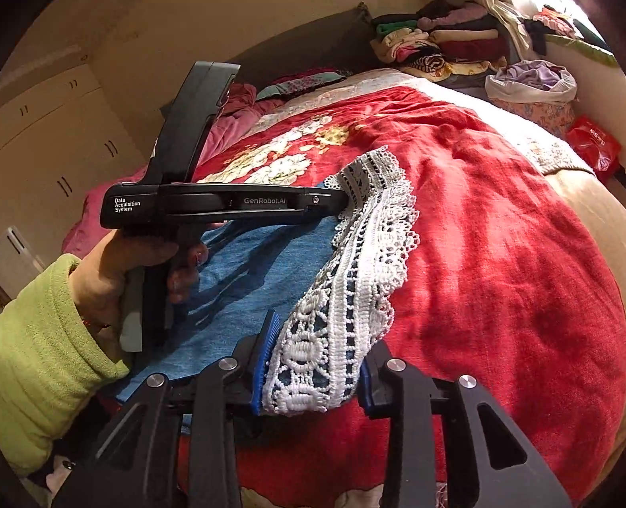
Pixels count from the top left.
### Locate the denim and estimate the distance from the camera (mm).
(254, 274), 187 millimetres

